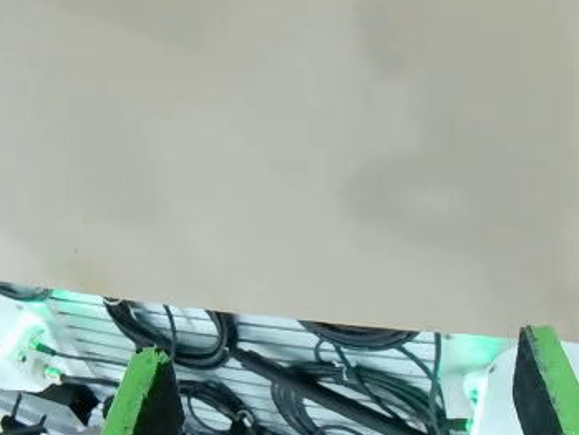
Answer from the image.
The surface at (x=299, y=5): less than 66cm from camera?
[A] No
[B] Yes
B
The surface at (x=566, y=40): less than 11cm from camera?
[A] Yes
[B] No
B
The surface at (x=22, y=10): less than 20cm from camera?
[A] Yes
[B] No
B
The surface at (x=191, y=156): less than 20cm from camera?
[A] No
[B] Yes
A
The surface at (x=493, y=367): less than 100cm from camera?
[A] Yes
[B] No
A
